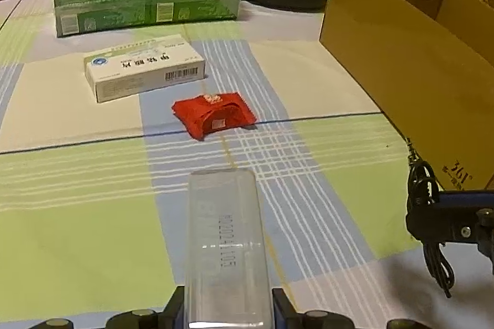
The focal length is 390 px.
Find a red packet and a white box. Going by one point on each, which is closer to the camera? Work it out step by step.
Red packet: at (202, 114), depth ≈ 34.3 cm
White box: at (159, 62), depth ≈ 38.4 cm
Compare the depths: 34.3 < 38.4
Closer to the camera: red packet
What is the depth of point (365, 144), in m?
0.368
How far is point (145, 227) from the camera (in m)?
0.276
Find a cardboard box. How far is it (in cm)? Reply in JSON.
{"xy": [491, 107], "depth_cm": 25.8}
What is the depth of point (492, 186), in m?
0.280
